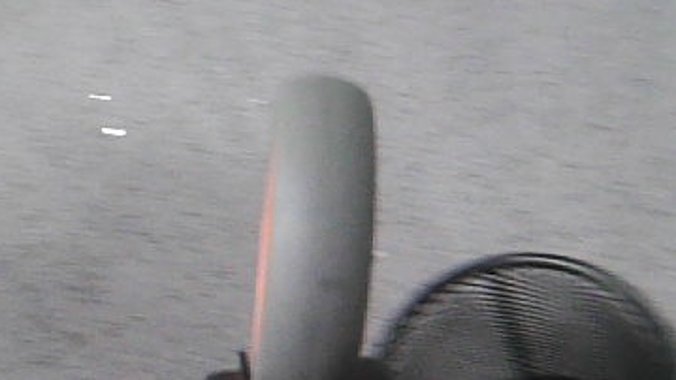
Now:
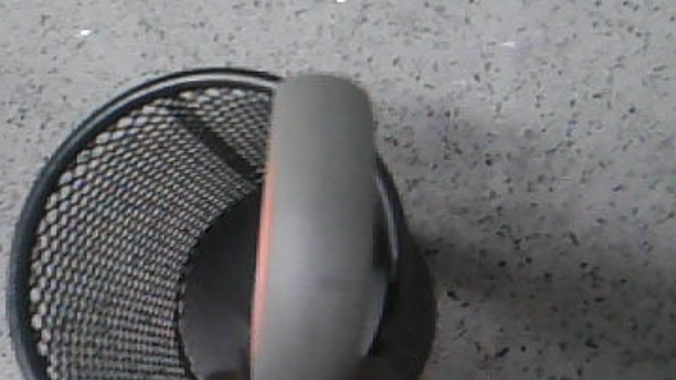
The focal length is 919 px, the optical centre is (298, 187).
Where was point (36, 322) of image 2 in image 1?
out of view
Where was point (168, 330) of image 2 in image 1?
out of view
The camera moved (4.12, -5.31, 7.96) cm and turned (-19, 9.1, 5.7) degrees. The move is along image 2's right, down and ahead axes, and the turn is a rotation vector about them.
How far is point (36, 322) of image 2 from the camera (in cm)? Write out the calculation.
In image 1: out of view, so can't triangulate
Depth by eye ≈ 20.4 cm
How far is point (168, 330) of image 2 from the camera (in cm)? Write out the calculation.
In image 1: out of view, so can't triangulate
Depth by eye ≈ 27.8 cm
